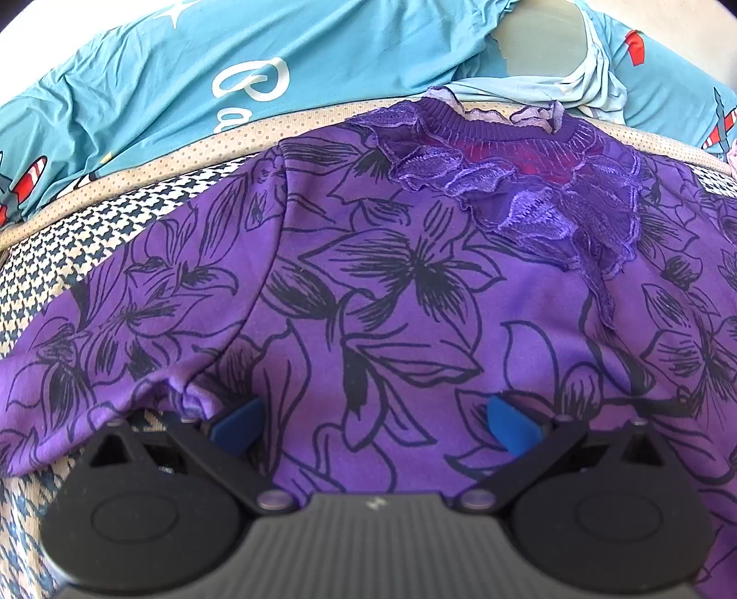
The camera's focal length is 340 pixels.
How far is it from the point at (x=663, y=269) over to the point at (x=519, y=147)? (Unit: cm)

14.7

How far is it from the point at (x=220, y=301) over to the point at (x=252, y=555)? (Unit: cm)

14.2

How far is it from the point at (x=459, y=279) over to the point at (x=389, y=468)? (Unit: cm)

10.0

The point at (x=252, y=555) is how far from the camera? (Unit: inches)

1.8

